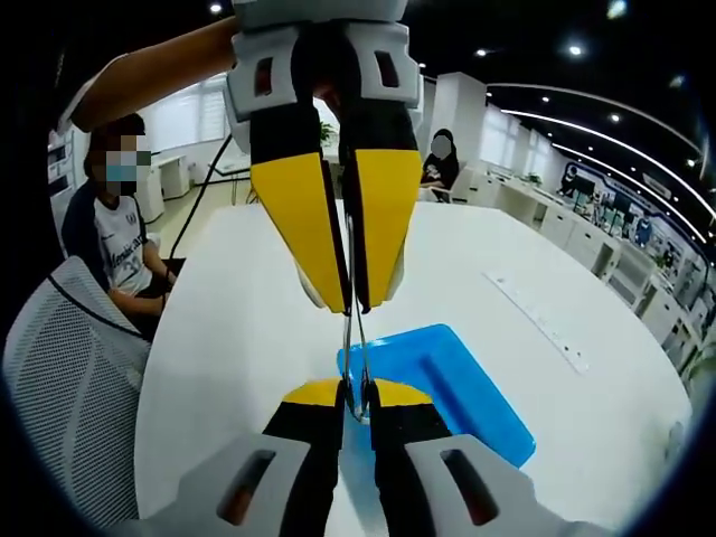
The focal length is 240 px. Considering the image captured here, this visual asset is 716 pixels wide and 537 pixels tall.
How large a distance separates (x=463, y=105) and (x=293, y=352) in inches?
179.43

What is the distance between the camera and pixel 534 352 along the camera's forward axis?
266 millimetres

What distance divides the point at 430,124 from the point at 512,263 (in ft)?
13.987

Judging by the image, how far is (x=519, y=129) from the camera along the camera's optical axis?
12.719 ft

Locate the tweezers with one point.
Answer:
(355, 335)

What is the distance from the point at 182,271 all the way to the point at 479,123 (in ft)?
15.977

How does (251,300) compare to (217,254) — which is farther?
(217,254)

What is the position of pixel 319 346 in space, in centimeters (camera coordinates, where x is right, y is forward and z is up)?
(-4.7, 25.8, -8.2)

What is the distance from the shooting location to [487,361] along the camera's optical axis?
255 millimetres

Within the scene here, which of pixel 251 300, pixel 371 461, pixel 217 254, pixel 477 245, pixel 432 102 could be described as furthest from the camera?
pixel 432 102

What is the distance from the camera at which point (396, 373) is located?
23.4 cm

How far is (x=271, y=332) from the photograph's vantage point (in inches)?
10.36

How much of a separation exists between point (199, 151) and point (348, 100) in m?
4.758

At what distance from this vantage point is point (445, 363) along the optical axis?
22.5 centimetres

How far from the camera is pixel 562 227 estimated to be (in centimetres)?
172.5

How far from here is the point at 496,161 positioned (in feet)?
13.755

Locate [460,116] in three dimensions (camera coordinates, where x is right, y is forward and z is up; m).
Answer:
(1.734, 3.197, 2.737)

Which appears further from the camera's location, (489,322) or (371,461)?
(489,322)
